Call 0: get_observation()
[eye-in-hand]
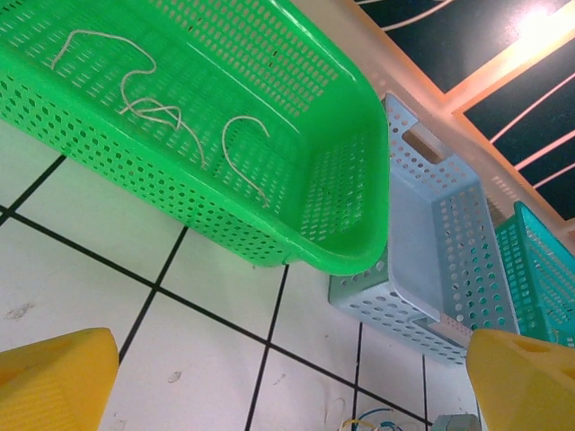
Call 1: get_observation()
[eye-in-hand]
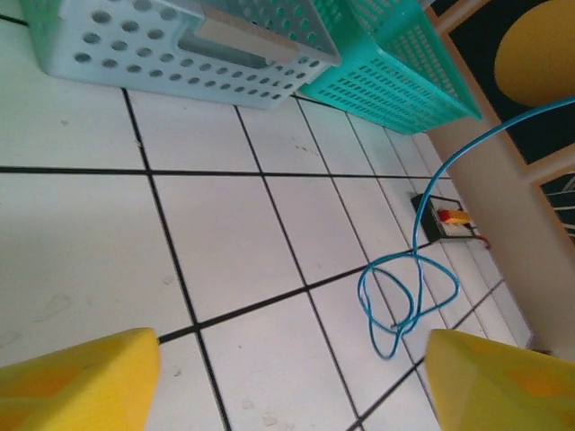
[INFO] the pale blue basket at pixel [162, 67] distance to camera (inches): 8.9
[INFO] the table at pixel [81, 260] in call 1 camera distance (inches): 6.9
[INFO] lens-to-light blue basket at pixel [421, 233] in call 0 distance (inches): 20.1
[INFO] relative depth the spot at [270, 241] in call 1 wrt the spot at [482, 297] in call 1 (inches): -9.6
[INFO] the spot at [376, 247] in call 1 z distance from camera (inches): 14.6
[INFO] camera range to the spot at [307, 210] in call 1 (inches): 12.5
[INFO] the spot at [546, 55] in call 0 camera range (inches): 17.6
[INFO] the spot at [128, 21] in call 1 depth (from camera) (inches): 7.3
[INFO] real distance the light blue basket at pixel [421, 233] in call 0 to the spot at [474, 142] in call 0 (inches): 7.1
